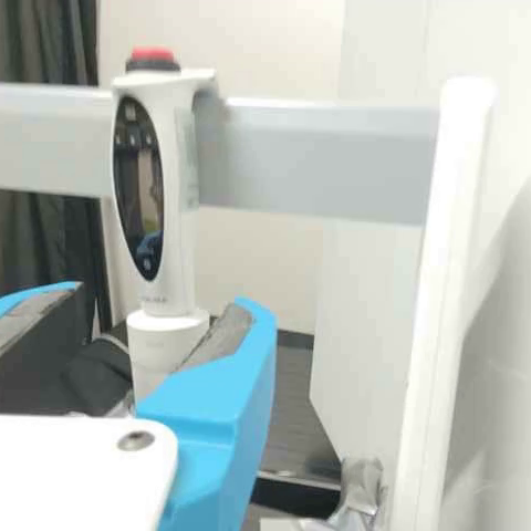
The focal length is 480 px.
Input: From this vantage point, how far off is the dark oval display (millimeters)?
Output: 210 mm
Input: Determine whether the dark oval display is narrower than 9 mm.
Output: No
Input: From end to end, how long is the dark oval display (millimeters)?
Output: 79 mm
